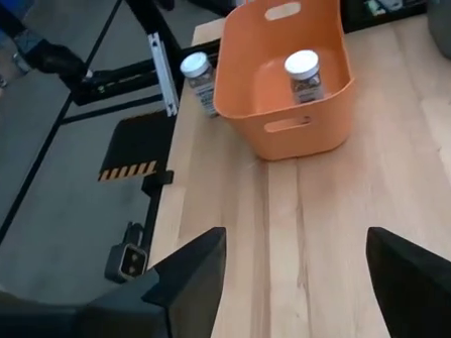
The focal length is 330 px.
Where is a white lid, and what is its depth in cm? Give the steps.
Pixel: (301, 64)
Edges: (288, 72), (317, 57)
Apparent span = √((317 - 288)² + (72 - 57)²) = 33 px
True span ≈ 4.3 cm
Distance from the camera = focal length × true span / apparent span = 330 × 4.3 / 33 = 43.0 cm
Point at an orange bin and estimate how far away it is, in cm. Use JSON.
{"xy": [274, 28], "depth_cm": 58.2}
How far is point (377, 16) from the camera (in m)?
0.592
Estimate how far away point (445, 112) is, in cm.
45.7
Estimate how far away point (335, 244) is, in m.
0.403
